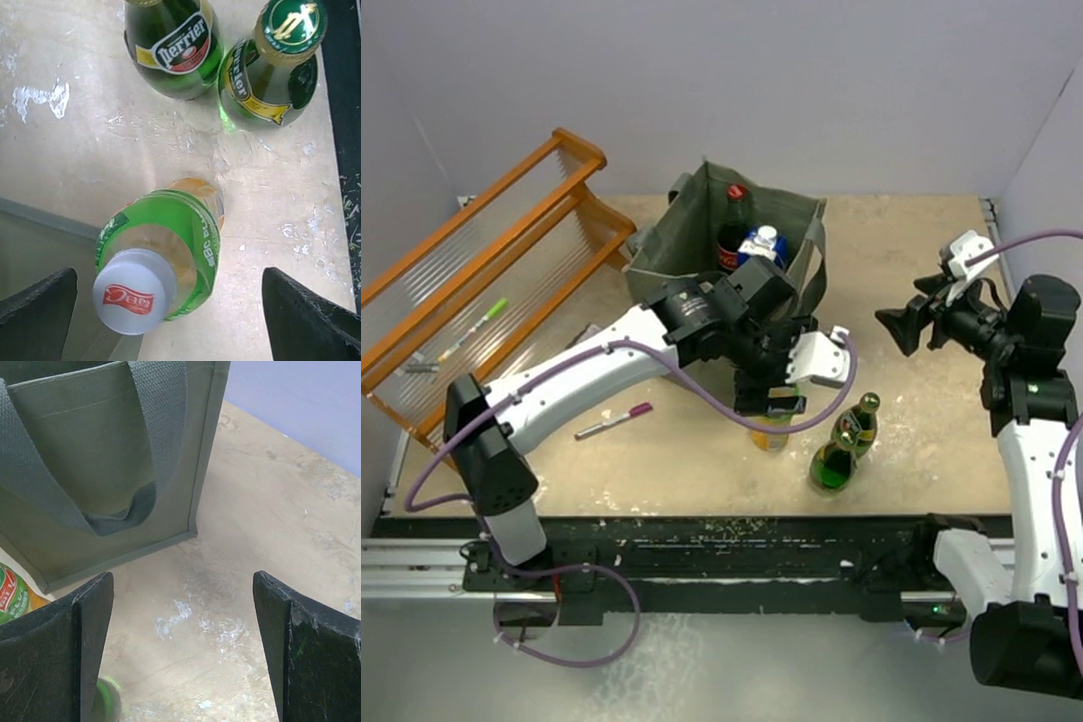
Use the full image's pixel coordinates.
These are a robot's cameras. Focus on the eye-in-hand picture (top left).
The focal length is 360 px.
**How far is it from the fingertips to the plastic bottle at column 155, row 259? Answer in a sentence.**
I'd put it at 1.5cm.

